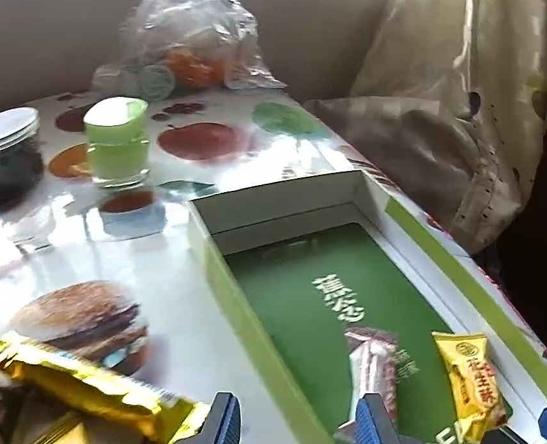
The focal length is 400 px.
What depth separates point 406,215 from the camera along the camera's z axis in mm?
281

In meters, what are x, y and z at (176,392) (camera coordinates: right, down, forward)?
(-0.052, 0.087, 0.189)

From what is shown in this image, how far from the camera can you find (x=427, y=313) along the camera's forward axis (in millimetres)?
249

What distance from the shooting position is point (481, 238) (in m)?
0.586

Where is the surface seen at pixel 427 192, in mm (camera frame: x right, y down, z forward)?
(250, -56, 617)

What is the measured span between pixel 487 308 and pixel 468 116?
48.3 cm

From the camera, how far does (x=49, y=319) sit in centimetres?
21.2

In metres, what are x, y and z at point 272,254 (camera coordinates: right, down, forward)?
(0.000, 0.022, 0.274)

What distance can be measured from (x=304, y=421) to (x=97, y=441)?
0.105 meters

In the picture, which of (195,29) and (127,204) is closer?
(127,204)

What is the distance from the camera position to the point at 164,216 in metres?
0.298

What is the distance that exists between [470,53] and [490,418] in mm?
549

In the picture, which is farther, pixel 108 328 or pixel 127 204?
pixel 127 204

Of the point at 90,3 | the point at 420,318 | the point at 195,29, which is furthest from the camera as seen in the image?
the point at 90,3

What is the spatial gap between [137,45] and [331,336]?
41.0cm

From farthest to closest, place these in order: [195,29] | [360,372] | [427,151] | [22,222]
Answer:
1. [427,151]
2. [195,29]
3. [22,222]
4. [360,372]

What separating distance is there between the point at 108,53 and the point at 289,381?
538mm

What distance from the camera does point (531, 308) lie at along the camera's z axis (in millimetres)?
801

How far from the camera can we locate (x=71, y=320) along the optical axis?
0.703 feet

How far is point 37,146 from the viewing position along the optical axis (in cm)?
31.9

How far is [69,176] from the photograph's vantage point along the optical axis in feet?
1.086

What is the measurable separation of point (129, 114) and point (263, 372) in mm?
226

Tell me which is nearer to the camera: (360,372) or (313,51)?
(360,372)
